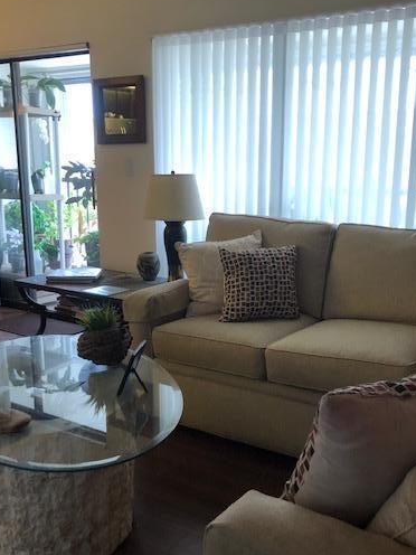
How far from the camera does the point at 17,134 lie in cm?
491

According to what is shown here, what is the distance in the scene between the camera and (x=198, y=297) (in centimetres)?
290

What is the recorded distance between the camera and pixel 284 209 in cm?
339

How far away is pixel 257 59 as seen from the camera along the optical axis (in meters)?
3.34

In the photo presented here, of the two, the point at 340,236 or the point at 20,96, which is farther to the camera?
the point at 20,96

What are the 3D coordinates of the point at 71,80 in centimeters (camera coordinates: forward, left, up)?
(520, 120, 173)

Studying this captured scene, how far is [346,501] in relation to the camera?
0.98 m

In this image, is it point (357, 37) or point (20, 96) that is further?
point (20, 96)

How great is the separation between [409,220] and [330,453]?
2295 mm

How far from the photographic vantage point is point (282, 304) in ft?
8.93

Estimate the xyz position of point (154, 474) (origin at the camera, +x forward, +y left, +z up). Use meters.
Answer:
(2.32, 0.22, -0.81)

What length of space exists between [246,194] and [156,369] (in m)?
1.62

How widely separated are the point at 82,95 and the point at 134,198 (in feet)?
5.29

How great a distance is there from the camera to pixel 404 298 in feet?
8.68

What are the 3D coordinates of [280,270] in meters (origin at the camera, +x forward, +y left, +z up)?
(2.74, -0.35, 0.03)

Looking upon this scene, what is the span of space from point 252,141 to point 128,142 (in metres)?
0.99

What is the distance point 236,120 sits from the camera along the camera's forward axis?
348 centimetres

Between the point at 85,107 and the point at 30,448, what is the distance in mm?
4100

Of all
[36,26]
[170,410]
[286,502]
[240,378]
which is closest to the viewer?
[286,502]

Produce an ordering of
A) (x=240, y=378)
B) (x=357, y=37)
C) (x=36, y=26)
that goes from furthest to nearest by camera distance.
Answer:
(x=36, y=26)
(x=357, y=37)
(x=240, y=378)

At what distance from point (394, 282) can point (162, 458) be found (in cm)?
134

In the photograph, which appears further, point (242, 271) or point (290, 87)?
point (290, 87)

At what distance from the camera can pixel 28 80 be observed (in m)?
4.92
